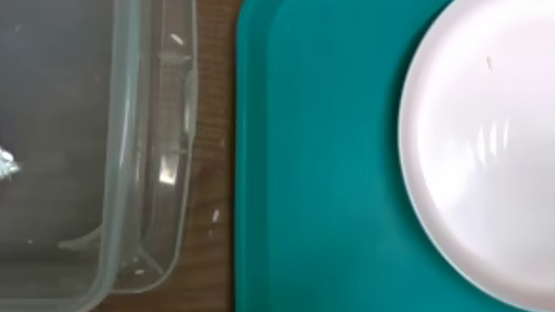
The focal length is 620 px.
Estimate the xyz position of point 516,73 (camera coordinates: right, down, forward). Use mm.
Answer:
(129, -45, 323)

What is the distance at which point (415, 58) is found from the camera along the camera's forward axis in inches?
12.21

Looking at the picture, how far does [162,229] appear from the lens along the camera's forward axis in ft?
1.042

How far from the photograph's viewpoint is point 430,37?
0.311m

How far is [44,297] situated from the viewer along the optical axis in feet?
1.030

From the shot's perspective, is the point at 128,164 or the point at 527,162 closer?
the point at 128,164

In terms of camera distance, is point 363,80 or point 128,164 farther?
point 363,80

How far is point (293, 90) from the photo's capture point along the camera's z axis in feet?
1.069

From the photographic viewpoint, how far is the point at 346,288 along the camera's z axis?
0.316m

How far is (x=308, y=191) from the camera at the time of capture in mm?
321

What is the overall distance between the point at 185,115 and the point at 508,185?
0.562 ft

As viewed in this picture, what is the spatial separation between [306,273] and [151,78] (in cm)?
12.3

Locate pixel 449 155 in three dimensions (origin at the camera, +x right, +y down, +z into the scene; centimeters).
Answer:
(9.1, -0.1, 31.7)

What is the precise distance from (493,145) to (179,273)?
176 millimetres

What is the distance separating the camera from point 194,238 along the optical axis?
320 mm

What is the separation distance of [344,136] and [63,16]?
149 millimetres

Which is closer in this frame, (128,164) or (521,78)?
(128,164)

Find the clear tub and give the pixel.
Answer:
[54, 271]
